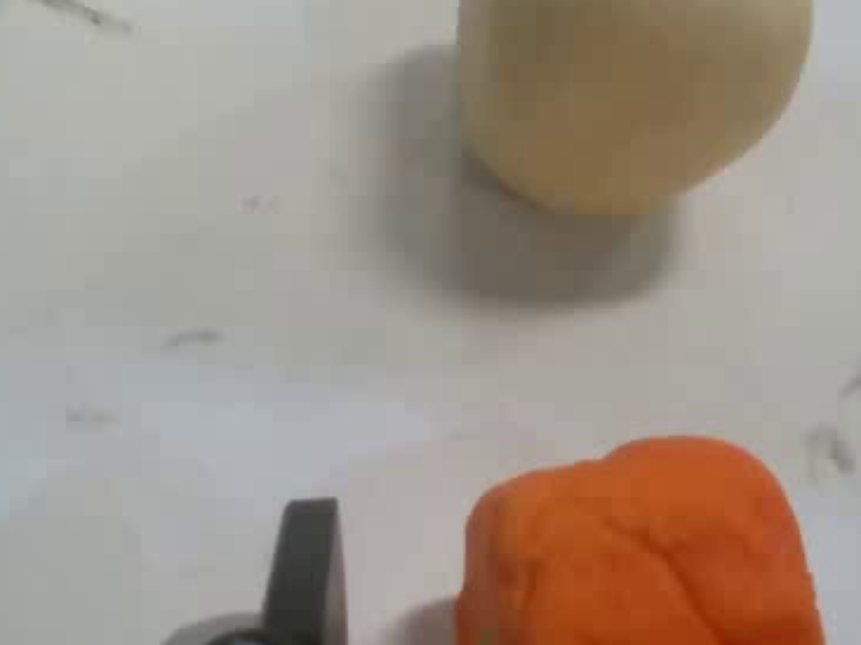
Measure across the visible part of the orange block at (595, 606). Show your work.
Physical size ≈ 5.5 cm
Edges: (455, 622), (813, 582)
Size in pixels = √((813 − 455)² + (622 − 582)²) = 360 px
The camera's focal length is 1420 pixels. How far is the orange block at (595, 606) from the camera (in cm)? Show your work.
Distance from the camera = focal length × physical size / size in pixels = 1420 × 5.5 / 360 = 21.7 cm
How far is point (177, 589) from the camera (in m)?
0.239
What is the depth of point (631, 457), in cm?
21.4
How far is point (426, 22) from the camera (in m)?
0.324
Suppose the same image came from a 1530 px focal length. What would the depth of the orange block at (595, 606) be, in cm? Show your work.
Distance from the camera = focal length × physical size / size in pixels = 1530 × 5.5 / 360 = 23.4 cm
